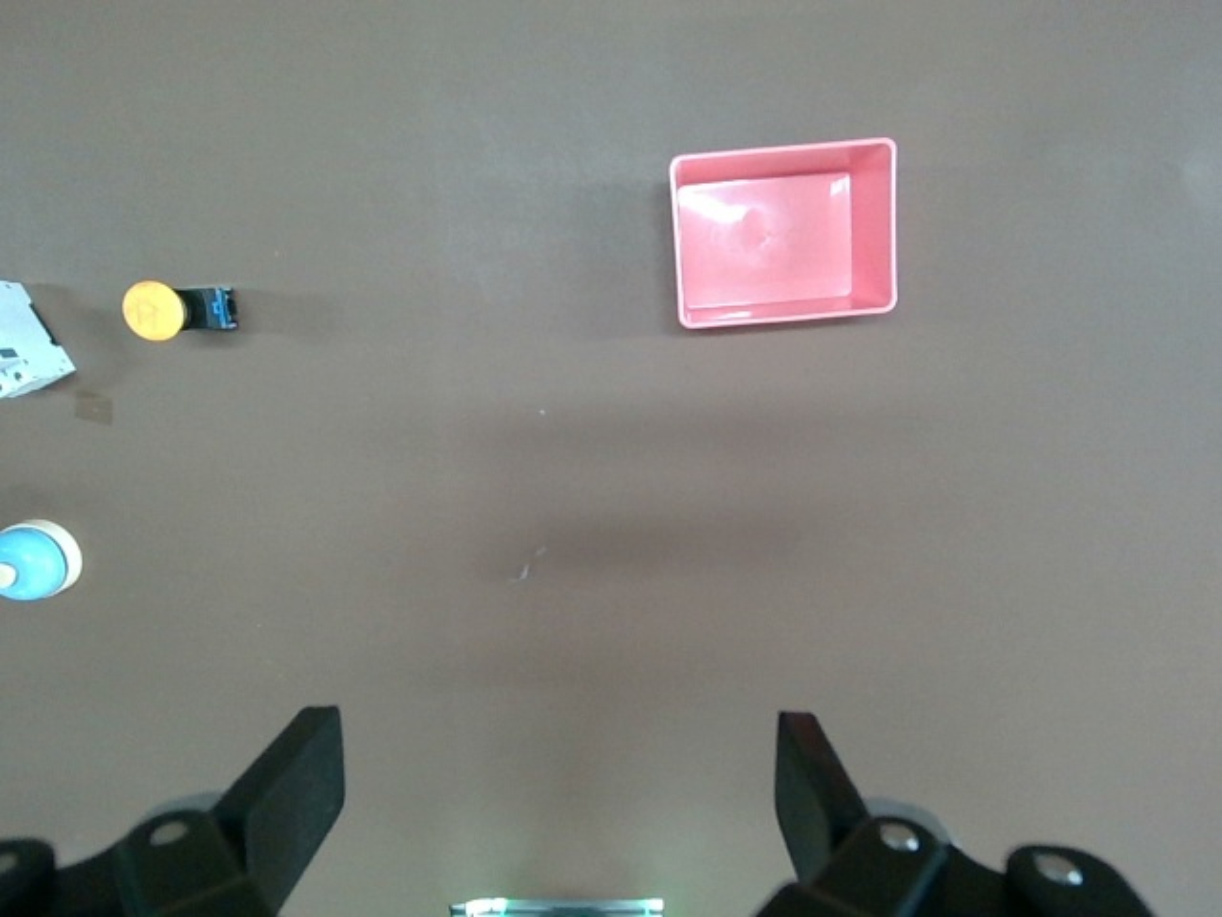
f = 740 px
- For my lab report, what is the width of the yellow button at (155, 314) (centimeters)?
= 3.9
